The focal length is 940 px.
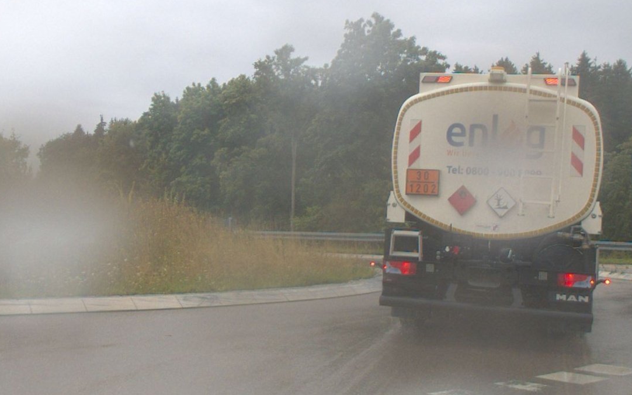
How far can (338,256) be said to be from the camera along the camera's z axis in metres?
11.2

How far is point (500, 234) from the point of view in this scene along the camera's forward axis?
1091 centimetres

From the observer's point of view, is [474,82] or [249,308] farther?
[249,308]

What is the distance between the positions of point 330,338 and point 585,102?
3847 mm

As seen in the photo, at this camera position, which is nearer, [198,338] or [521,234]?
[521,234]

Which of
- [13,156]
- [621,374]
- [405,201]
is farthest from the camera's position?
[13,156]

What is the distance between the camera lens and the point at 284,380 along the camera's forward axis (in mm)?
8435

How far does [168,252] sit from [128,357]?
176 centimetres

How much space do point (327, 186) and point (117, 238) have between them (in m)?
5.43

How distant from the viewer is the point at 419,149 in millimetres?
11219

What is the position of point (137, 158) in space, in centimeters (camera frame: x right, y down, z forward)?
(-293, -60, 1538)

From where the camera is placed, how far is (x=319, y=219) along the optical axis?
438 inches

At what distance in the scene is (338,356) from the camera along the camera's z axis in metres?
10.2

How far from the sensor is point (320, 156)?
36.5 feet

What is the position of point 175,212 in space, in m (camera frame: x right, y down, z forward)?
(-2.32, 0.24, 15.51)

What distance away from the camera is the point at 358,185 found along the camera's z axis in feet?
36.8

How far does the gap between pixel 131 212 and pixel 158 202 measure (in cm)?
49

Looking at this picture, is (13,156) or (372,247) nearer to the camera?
(372,247)

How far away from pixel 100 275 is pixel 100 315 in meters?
0.63

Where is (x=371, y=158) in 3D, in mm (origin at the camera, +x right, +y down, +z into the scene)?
(657, -440, 11216)

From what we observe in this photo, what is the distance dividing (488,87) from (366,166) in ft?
5.34

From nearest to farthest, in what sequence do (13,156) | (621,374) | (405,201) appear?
1. (621,374)
2. (405,201)
3. (13,156)

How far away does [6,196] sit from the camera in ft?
49.3
